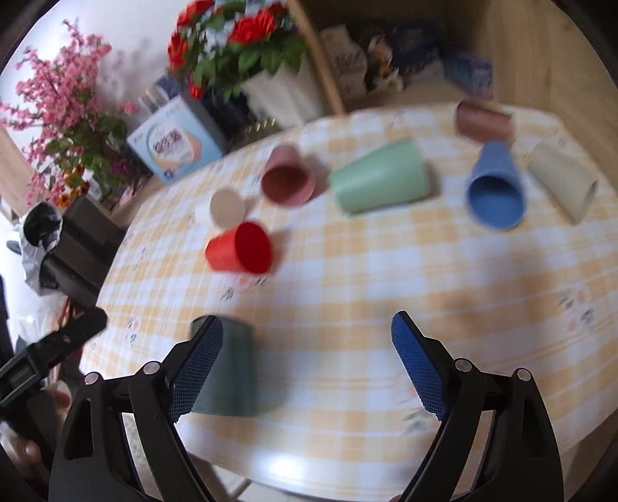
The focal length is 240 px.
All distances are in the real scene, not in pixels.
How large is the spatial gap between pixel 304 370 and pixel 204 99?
2.440ft

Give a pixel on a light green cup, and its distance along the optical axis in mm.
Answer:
(381, 176), 232 mm

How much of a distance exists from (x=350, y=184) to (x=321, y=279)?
108 millimetres

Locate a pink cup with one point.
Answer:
[287, 176]

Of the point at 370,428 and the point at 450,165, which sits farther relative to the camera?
the point at 450,165

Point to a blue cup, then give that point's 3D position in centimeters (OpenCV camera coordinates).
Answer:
[496,185], at (22.1, -8.2, 20.1)

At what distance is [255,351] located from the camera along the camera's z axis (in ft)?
0.763

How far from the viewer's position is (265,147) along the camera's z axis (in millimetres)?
482

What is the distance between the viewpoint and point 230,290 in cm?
29.1

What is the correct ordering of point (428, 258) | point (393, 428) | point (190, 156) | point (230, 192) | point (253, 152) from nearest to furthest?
point (393, 428) < point (428, 258) < point (230, 192) < point (253, 152) < point (190, 156)

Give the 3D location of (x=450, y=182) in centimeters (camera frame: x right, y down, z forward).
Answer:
(18.9, -9.6, 25.7)

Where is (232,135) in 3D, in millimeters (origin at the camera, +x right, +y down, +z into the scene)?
(-236, -393, 680)

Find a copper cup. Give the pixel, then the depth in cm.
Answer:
[484, 119], 23.1 cm

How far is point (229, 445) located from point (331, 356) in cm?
14.7

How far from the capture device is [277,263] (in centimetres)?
28.8

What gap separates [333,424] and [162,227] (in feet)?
1.694

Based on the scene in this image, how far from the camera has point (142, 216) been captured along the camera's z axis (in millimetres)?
591

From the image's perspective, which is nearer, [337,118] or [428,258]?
[428,258]

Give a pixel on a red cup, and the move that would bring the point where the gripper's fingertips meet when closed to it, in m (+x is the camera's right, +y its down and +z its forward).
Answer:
(241, 249), offset (-0.070, -0.045, 0.125)

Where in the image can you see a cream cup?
(562, 181)

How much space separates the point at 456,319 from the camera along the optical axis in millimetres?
176

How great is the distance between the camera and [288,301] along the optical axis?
9.94 inches

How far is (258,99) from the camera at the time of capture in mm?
426
